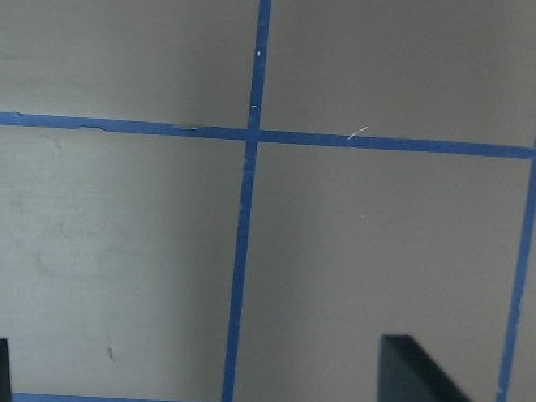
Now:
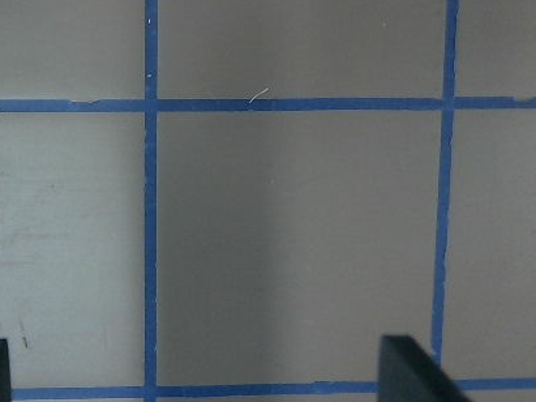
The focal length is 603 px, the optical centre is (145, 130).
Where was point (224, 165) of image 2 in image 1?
[318, 197]
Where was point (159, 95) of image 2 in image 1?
[262, 126]
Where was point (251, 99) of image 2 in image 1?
[350, 136]
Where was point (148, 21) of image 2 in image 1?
[257, 53]
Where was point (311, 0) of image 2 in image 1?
[416, 45]
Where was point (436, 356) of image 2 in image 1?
[503, 395]
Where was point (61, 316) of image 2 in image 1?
[148, 331]
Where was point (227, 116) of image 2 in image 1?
[325, 151]
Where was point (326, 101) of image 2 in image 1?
[422, 143]
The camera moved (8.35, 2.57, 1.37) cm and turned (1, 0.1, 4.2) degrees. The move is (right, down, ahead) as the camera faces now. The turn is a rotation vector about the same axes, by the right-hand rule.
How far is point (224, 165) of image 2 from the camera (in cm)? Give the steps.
Match in image 1: (318, 197)
Lens distortion: small
Without the rotation = (318, 197) rotated by (-1, -0.1, -4.2) degrees = (322, 195)
Parallax in x = 322 - 224 = 98 px
Pixels from centre = 322 - 145 = 177 px
Depth = (focal length · move right - pixels from centre · move ahead) / parallax = (603 · 8.35 - 177 · 1.37) / 98 = (5035.05 - 242.49) / 98 = 4792.56 / 98 = 48.9 cm
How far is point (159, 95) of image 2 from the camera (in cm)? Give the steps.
Match in image 1: (262, 126)
Lens distortion: small
Without the rotation = (262, 126) rotated by (-1, -0.1, -4.2) degrees = (261, 128)
Parallax in x = 261 - 159 = 102 px
Pixels from centre = 261 - 145 = 116 px
Depth = (focal length · move right - pixels from centre · move ahead) / parallax = (603 · 8.35 - 116 · 1.37) / 102 = (5035.05 - 158.92) / 102 = 4876.13 / 102 = 47.8 cm
